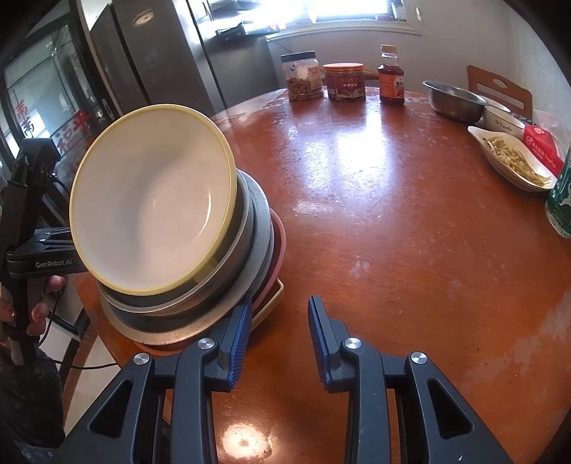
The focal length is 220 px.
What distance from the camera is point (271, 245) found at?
0.134 m

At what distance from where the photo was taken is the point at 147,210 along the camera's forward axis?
0.121 m

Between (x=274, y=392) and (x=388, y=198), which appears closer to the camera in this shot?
(x=274, y=392)

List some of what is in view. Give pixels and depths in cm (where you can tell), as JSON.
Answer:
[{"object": "green bottle", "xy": [562, 200]}, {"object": "yellow bowl", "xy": [153, 203], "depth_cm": 12.2}, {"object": "steel bowl", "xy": [453, 102]}, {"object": "white bowl", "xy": [503, 120]}, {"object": "grey plate", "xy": [171, 328], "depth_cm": 10.0}]

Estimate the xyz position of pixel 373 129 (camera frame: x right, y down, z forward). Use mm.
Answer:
(156, -194, 313)

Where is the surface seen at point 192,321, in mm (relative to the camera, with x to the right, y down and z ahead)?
(-46, 40, 103)

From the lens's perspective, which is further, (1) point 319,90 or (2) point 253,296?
(1) point 319,90

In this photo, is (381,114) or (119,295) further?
(381,114)

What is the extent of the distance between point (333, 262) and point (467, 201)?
6.97 inches

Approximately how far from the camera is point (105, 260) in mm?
96

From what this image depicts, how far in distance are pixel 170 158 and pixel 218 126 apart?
1.494 feet

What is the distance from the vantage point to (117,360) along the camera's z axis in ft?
0.496

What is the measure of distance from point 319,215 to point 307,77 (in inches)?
17.95

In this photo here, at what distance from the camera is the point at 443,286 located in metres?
0.135

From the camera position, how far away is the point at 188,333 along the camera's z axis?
9.9 cm

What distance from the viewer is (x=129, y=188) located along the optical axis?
0.113 meters

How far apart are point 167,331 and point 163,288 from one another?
0.026 metres

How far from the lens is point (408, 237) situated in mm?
172
